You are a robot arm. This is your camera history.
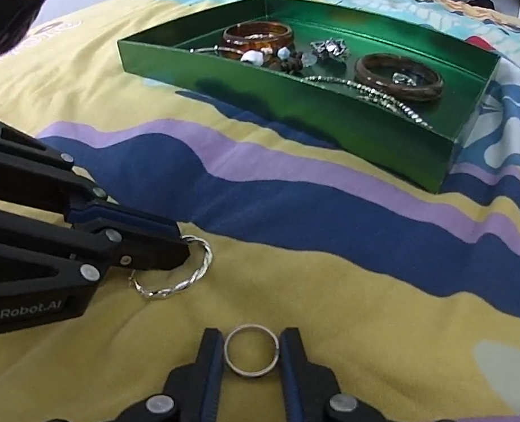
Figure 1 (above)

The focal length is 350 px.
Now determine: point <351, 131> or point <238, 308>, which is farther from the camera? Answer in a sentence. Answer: That would be point <351, 131>.
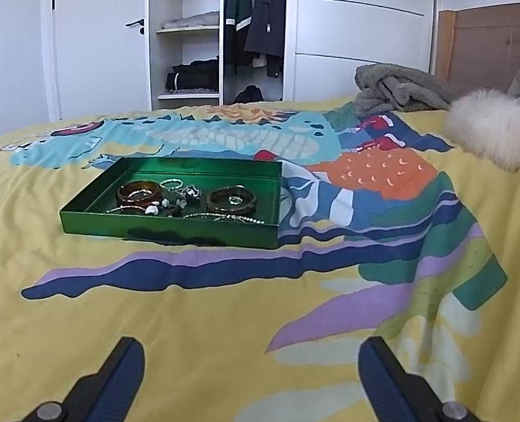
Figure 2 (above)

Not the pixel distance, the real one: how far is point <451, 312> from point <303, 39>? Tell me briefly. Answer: roughly 1576mm
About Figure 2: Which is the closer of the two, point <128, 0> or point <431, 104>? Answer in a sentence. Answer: Point <431, 104> is nearer the lens.
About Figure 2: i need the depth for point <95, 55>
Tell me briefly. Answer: Around 2168mm.
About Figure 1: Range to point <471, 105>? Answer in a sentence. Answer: Its depth is about 237mm.
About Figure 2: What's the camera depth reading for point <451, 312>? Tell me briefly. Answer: Roughly 268mm from the viewpoint.
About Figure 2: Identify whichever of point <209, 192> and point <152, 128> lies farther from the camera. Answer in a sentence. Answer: Point <152, 128> is the more distant one.
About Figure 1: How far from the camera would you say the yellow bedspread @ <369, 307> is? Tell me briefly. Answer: Around 118mm.
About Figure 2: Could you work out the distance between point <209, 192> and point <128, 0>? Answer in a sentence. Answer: I'd say 2191mm.
